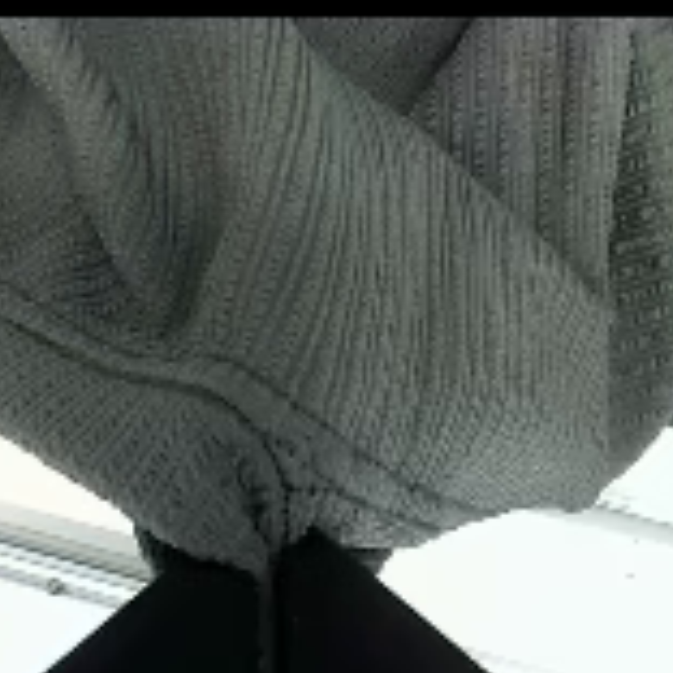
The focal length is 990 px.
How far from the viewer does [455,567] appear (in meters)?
0.399

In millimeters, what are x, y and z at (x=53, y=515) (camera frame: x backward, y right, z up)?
(-419, -123, -78)

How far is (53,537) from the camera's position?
423mm

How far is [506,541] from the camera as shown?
392 mm

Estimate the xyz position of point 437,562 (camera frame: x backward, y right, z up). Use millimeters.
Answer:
(-400, 41, -92)

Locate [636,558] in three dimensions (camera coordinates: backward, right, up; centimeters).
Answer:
(-38.7, 11.6, -8.6)

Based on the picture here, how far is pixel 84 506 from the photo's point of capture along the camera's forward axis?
414mm

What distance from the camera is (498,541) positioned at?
1.289ft

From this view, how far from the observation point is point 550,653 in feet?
1.341

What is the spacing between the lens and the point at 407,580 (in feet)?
1.325

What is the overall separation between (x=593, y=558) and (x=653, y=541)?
2.3cm

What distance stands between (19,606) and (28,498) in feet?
0.203

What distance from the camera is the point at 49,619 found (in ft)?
1.448

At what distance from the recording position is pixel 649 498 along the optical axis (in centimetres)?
37.7
